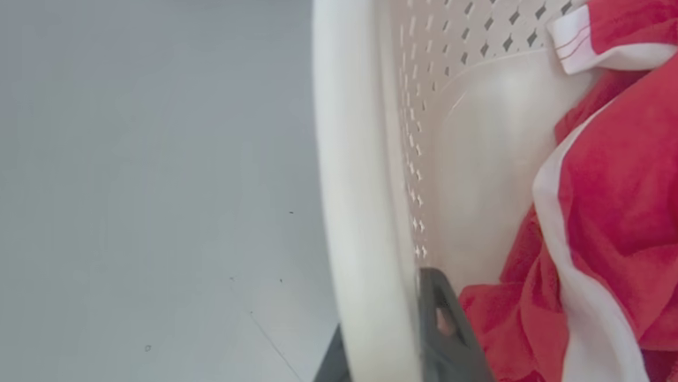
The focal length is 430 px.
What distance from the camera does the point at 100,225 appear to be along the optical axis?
24.3 cm

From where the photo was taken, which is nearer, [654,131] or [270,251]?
[654,131]

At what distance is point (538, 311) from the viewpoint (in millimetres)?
146

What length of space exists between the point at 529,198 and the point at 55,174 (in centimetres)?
24.3

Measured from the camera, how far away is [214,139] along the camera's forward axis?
9.43 inches

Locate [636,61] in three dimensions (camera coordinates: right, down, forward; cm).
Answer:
(12.1, -5.4, 16.3)

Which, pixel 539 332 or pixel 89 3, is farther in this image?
pixel 89 3

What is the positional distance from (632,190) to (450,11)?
102 mm

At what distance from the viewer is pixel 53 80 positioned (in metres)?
0.255

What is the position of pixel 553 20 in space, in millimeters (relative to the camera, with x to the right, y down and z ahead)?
(97, -78, 188)

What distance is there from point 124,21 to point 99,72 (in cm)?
3.0

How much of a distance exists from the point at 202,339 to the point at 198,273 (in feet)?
0.111

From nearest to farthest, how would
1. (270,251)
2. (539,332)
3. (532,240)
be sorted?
(539,332) < (532,240) < (270,251)

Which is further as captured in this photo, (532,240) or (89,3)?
(89,3)

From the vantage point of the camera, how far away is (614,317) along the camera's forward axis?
0.127 m

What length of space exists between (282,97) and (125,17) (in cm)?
9.5

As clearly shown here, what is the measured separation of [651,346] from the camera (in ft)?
0.448

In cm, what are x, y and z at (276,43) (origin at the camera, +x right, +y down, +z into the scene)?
(-3.2, -7.7, 24.0)

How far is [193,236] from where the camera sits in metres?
0.236

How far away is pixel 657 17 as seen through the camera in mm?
168

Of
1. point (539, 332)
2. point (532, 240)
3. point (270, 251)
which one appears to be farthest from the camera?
point (270, 251)

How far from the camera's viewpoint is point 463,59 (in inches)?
7.73

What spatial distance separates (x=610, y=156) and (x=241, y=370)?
0.200m
